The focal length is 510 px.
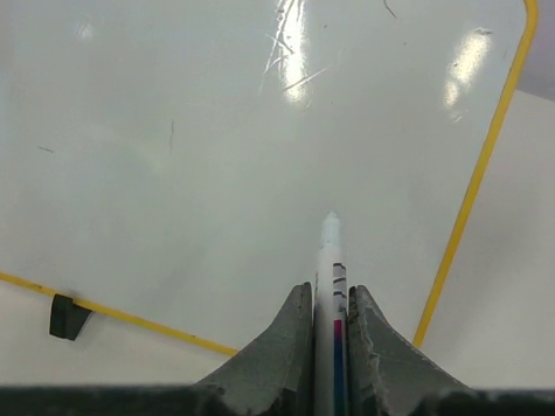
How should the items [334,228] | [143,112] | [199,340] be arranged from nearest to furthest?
[334,228], [143,112], [199,340]

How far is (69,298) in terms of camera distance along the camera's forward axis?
37.1 centimetres

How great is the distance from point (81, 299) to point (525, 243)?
38.5 cm

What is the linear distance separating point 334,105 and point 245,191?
7.8cm

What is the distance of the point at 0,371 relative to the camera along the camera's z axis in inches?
14.83

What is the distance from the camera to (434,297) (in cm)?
31.0

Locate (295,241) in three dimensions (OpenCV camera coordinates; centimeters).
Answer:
(1.2, 2.2, 32.6)

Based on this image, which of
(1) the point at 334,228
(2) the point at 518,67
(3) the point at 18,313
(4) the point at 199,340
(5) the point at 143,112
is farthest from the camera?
(3) the point at 18,313

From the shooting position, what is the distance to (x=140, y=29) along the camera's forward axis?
0.320m

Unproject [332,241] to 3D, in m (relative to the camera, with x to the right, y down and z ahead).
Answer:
(0.019, 0.012, 0.174)

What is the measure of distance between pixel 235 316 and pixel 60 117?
17.3 centimetres

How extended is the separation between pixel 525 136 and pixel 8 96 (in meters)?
0.494

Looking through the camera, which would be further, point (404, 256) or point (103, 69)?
point (103, 69)

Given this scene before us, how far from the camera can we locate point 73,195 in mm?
360

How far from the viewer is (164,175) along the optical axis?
33.9 cm

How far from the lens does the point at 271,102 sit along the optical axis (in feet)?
1.014

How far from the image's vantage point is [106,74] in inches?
13.08

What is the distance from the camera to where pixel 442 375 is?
76 mm

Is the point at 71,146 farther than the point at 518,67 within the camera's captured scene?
Yes

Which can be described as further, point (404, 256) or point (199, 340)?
point (199, 340)

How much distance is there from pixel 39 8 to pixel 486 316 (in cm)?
39.4

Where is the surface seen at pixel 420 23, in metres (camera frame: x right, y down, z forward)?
(0.079, -0.101, 0.277)

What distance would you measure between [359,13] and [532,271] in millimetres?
294
